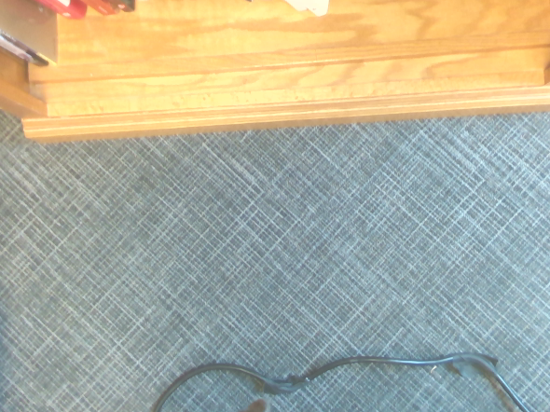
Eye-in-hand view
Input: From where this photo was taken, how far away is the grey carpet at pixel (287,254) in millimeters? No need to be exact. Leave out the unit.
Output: 961
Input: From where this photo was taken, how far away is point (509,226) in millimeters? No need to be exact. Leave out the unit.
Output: 955
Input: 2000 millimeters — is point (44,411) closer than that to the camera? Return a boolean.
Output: True
